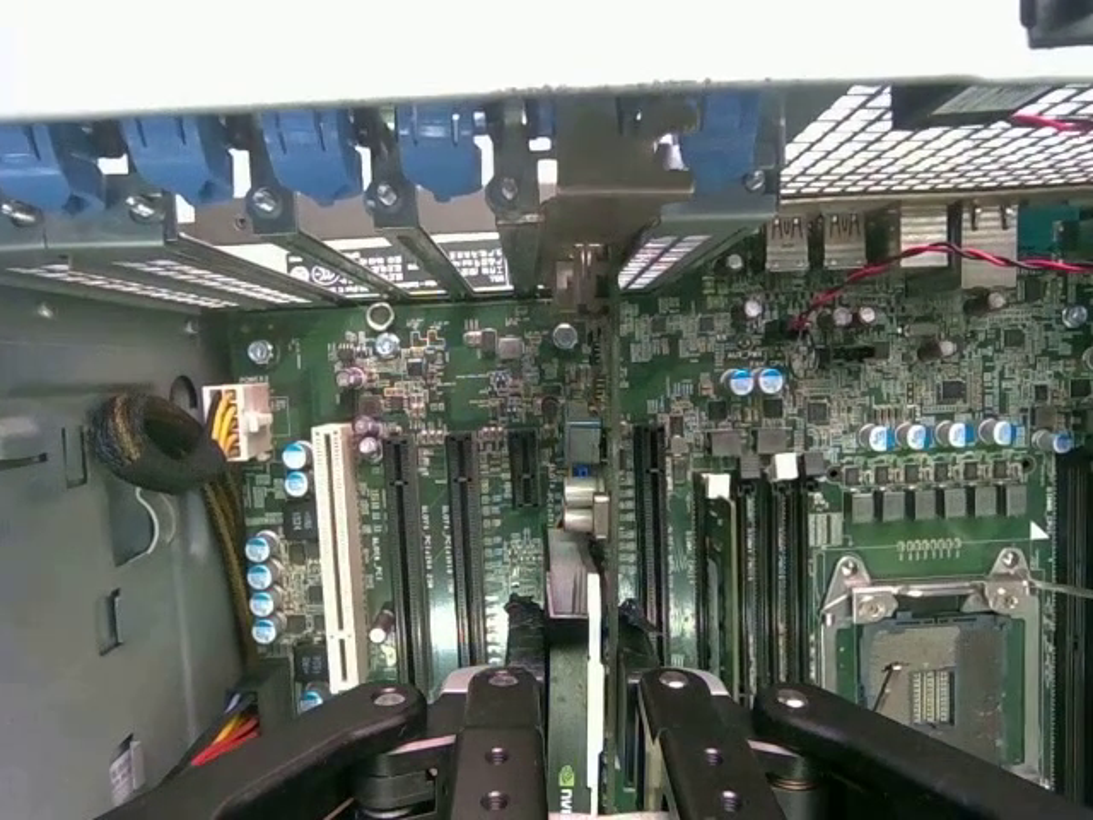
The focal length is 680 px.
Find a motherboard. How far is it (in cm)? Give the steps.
Location: (825, 503)
Edges: (247, 549), (1064, 507)
Span in pixels = √((1064 − 247)² + (549 − 507)²) = 818 px
Actual span ≈ 27.4 cm
Distance from the camera = focal length × actual span ÷ span in pixels = 680 × 27.4 ÷ 818 = 22.8 cm
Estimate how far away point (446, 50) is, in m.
0.069
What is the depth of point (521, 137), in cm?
11.0
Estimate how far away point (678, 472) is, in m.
0.224
